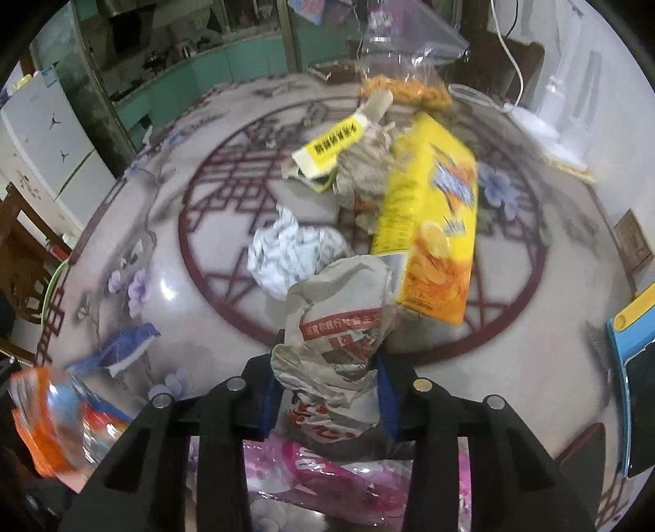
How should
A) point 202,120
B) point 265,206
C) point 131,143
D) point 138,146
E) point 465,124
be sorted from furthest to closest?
point 138,146
point 131,143
point 202,120
point 465,124
point 265,206

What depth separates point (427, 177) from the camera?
128 millimetres

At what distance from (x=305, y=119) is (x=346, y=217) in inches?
8.61

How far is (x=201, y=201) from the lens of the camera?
25.2 centimetres

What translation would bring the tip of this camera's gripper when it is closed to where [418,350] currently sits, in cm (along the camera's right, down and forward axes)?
(6.1, 1.4, 3.1)

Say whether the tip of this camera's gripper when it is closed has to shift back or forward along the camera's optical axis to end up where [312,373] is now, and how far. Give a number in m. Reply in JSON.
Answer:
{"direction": "back", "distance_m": 0.044}

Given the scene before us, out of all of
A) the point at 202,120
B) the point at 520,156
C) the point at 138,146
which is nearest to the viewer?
the point at 520,156

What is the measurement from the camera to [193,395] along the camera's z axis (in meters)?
0.153

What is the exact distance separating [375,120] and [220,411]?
0.316m

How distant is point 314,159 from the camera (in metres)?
0.218

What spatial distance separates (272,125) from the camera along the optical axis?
1.077ft

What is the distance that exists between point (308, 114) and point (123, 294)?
359 mm

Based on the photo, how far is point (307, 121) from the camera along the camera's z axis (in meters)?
0.324

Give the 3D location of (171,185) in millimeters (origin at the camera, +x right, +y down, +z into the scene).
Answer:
(-215, -124, 281)

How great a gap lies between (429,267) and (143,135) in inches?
89.97

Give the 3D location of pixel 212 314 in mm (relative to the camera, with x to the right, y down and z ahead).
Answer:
(-92, 31, 184)

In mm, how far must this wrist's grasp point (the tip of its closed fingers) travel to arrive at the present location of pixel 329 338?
46

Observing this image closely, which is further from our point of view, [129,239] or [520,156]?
[520,156]

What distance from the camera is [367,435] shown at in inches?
5.32

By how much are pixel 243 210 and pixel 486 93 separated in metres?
0.651

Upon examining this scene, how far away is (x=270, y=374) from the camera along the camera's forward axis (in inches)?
3.31

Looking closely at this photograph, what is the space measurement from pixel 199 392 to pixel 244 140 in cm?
32.3

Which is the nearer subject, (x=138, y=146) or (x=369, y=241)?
(x=369, y=241)

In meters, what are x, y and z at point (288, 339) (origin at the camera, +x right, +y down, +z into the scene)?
(-0.015, 0.023, 0.090)

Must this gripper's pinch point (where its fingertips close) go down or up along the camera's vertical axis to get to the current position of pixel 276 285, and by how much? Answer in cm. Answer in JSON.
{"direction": "up", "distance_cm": 3.1}

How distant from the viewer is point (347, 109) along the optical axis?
0.340 metres
